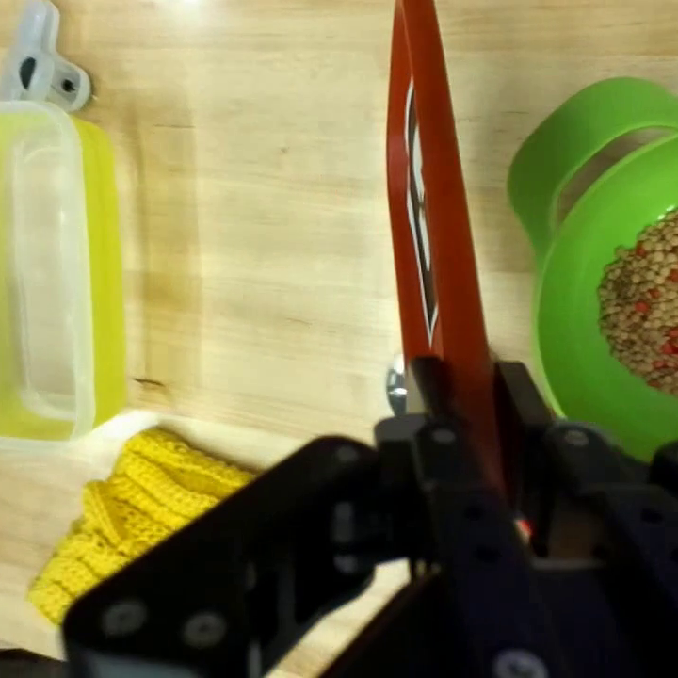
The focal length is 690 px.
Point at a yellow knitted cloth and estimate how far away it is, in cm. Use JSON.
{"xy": [166, 483], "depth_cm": 51.0}
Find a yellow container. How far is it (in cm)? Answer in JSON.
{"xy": [24, 191], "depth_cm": 52.5}
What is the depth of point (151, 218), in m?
0.50
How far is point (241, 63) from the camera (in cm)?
46.6
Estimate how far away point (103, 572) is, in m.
0.52
